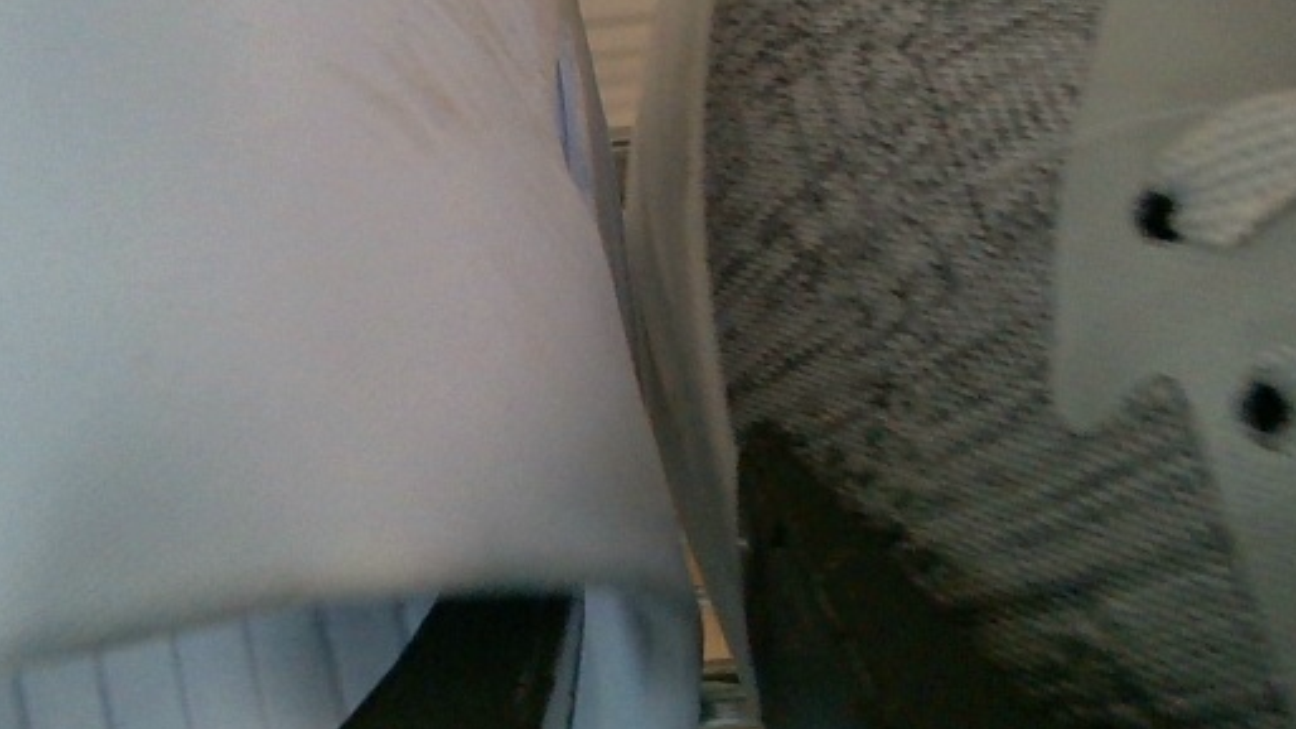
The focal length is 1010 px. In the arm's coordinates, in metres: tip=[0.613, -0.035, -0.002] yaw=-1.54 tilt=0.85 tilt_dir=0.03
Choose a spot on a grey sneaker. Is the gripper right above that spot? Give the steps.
Grey sneaker: at (914, 119)
Spot straight below the gripper: (664, 456)
Gap right in the picture ≈ 0.023 m
Gap up in the picture ≈ 0.029 m
Picture right, in the arm's axes = (cos(yaw), sin(yaw)) = (cos(-1.54), sin(-1.54)) = (0.031, -1.000)
Picture up, in the arm's axes = (-sin(yaw), cos(yaw)) = (1.000, 0.031)
Move = gap right × picture right + gap up × picture up = 0.023 × (0.031, -1.000) + 0.029 × (1.000, 0.031) = (0.030, -0.022) m
New position = tip + move = (0.613, -0.035) + (0.030, -0.022) = (0.643, -0.057) m
Length of the move = √(0.030² + (-0.022)²) = 0.037 m
Lined up (within 0.02 m)? 0.037 ≥ 0.02, so no
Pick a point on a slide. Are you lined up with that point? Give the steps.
Slide: at (160, 248)
Spot straight below the gripper: (664, 456)
Gap right in the picture ≈ -0.036 m
Gap up in the picture ≈ 0.008 m
Picture right, in the arm's axes = (cos(yaw), sin(yaw)) = (cos(-1.54), sin(-1.54)) = (0.031, -1.000)
Picture up, in the arm's axes = (-sin(yaw), cos(yaw)) = (1.000, 0.031)
Move = gap right × picture right + gap up × picture up = -0.036 × (0.031, -1.000) + 0.008 × (1.000, 0.031) = (0.007, 0.036) m
New position = tip + move = (0.613, -0.035) + (0.007, 0.036) = (0.620, 0.001) m
Length of the move = √(0.007² + 0.036²) = 0.037 m
Lined up (within 0.02 m)? 0.037 ≥ 0.02, so no
